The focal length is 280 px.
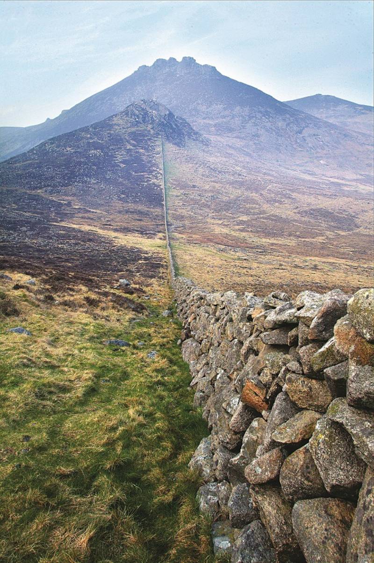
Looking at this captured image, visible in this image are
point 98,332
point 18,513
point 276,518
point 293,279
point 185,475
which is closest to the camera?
point 276,518

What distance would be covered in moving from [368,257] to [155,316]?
6363cm

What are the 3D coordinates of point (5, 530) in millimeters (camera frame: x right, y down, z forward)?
(-2696, 3708, 4223)

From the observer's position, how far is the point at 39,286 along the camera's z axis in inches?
754

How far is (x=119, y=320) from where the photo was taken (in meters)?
16.3

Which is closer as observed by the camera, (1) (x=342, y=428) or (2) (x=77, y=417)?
(1) (x=342, y=428)

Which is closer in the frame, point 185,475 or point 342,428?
point 342,428

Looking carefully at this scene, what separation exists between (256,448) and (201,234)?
2884 inches

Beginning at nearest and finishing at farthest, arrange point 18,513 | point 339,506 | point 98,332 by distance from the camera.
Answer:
point 339,506 < point 18,513 < point 98,332

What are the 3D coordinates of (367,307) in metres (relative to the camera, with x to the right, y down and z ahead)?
(2.04, 0.29, 3.22)

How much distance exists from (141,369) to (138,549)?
700 centimetres

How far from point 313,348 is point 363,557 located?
2.27 meters

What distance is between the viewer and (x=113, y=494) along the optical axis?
16.2 ft

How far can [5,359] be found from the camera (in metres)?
9.67

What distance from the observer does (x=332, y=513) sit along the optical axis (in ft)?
9.95

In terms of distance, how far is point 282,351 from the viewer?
5.26 m

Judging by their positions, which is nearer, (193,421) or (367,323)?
(367,323)

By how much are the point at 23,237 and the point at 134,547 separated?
178 feet

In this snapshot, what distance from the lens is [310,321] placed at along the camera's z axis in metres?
4.48

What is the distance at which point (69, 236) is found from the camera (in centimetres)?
5612

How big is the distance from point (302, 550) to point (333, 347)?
2300 millimetres

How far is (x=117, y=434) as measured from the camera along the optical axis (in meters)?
6.79

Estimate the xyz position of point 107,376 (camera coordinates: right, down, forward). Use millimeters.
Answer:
(-2796, 3312, 9953)
